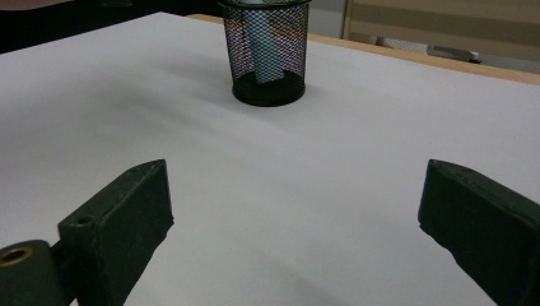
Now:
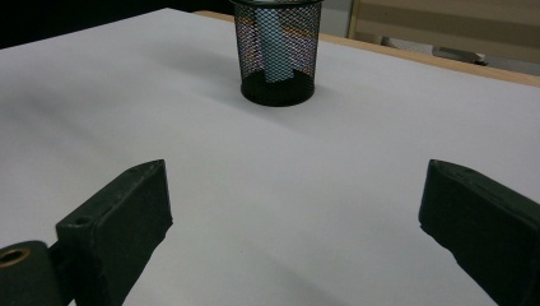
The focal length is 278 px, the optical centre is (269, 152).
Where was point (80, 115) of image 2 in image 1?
[73, 119]
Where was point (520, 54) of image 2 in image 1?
[514, 51]
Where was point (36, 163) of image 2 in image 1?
[27, 167]
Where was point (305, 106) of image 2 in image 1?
[295, 106]
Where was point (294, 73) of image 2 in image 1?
[284, 73]
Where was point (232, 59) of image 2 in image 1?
[223, 61]
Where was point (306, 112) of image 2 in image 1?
[297, 112]
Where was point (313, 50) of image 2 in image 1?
[303, 50]
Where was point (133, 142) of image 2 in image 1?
[124, 144]
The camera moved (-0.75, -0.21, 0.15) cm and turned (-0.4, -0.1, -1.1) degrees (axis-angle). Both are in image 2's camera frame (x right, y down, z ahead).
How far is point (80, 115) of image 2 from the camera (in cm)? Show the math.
Match in image 1: (73, 119)
Lens distortion: small
Without the rotation = (73, 119) rotated by (0.4, 0.1, 1.1) degrees = (74, 113)
Parallax in x = 74 - 80 = -6 px, too small to triangulate
Estimated depth ≈ 28.0 cm
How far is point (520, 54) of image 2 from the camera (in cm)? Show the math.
Match in image 1: (514, 51)
Lens distortion: small
Without the rotation = (514, 51) rotated by (0.4, 0.1, 1.1) degrees = (517, 53)
Parallax in x = 517 - 520 = -3 px, too small to triangulate
Estimated depth ≈ 109.9 cm
